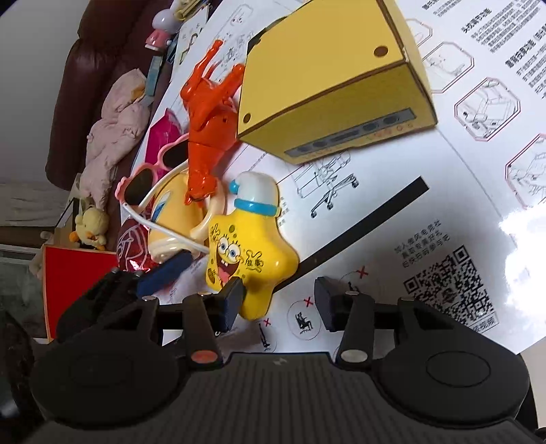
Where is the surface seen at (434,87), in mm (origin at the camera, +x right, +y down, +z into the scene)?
(95, -82, 120)

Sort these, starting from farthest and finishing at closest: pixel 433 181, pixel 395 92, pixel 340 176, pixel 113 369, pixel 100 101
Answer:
pixel 100 101
pixel 340 176
pixel 433 181
pixel 395 92
pixel 113 369

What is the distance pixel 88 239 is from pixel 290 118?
979 mm

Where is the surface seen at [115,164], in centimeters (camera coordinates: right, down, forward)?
(-61.7, -21.0, 79.8)

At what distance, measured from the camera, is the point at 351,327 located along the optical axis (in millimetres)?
71

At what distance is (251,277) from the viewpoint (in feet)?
0.58

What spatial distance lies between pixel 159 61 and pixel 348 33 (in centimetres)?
88.8

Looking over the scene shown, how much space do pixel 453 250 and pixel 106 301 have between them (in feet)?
0.77

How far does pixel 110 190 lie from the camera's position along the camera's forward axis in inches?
32.50

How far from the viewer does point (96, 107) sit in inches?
33.71

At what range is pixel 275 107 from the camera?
0.12 m

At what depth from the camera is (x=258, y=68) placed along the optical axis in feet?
0.47

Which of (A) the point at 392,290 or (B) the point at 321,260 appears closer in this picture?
(A) the point at 392,290

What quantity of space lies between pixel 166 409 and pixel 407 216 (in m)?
0.14

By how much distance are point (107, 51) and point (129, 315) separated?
1.18 metres

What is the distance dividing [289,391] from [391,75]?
112 millimetres

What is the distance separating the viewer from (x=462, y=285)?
106 mm

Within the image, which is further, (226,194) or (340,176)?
(226,194)

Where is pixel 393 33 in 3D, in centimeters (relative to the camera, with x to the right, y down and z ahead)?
(4.8, -7.9, 7.8)

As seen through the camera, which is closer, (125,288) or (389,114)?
(389,114)

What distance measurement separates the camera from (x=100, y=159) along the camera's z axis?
79.8 centimetres

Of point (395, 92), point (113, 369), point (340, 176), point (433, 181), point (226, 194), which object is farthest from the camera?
point (226, 194)

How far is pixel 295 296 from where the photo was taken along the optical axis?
0.18 metres
